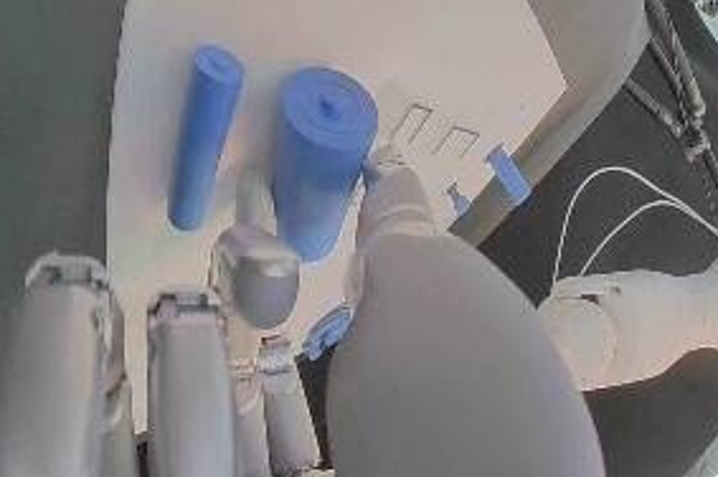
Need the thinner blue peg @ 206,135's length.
about 50 mm
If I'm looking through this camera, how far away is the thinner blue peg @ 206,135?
about 86 mm
